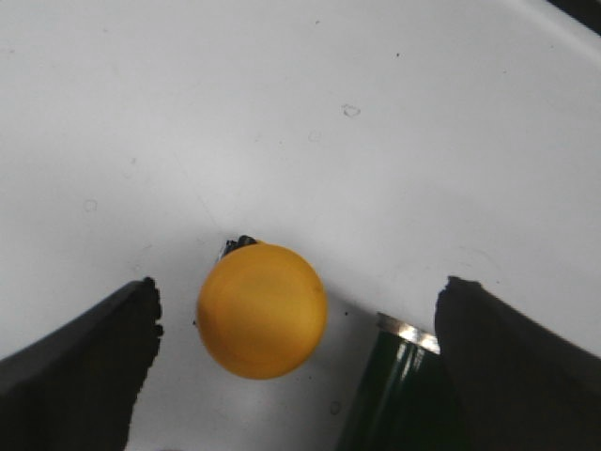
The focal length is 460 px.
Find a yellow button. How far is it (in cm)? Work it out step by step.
Location: (261, 314)
Edge pixels: (222, 366), (300, 257)
Size in the image = sqrt((300 - 222)**2 + (366 - 257)**2) = 134 px
Physical size ~ 3.8 cm
Depth = focal length * physical size / size in the image = 460 * 3.8 / 134 = 13.0 cm
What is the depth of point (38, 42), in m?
0.203
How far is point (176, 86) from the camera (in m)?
0.214
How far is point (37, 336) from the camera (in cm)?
18.9
